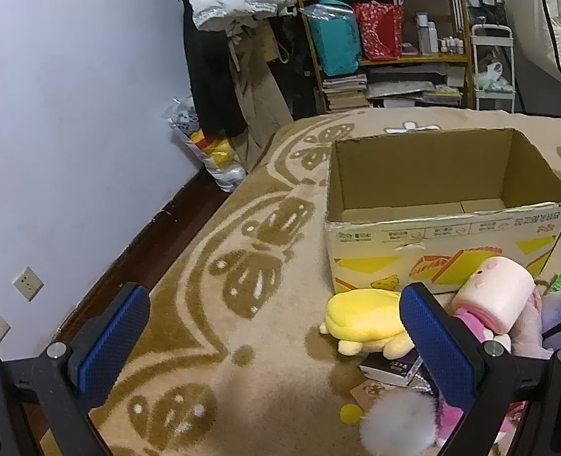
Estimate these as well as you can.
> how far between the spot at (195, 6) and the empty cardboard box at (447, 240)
0.939 m
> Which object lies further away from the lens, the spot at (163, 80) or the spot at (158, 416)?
the spot at (163, 80)
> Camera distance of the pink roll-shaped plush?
0.180 m
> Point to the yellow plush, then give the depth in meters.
(364, 318), 0.207 m
